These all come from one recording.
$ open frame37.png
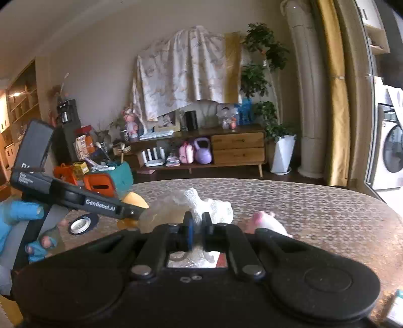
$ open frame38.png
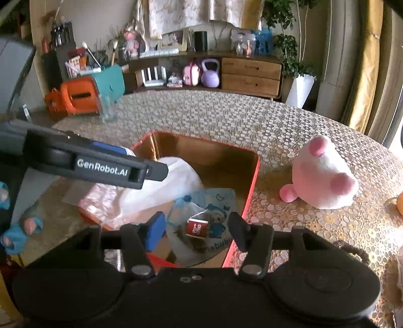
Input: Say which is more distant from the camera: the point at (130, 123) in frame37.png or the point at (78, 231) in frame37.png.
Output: point at (130, 123) in frame37.png
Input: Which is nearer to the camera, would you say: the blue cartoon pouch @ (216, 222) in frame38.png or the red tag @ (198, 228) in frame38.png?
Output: red tag
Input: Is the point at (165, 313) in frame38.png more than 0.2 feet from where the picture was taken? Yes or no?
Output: No.
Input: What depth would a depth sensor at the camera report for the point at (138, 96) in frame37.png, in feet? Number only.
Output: 6.4
